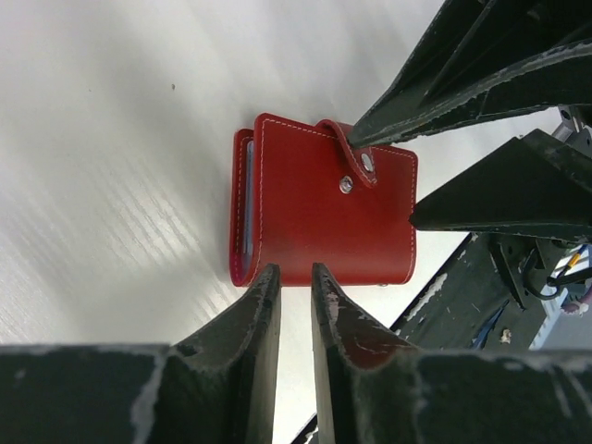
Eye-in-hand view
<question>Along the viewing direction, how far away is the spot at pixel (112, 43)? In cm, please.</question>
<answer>16.0 centimetres.</answer>
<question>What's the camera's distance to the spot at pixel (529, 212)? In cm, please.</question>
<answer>16.8 centimetres.</answer>
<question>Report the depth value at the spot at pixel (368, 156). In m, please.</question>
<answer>0.199 metres.</answer>
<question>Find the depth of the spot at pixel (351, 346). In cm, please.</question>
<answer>7.5 centimetres.</answer>
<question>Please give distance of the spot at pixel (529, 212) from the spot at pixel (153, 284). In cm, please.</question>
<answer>16.1 centimetres.</answer>
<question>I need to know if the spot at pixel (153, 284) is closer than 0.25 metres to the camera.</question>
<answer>Yes.</answer>
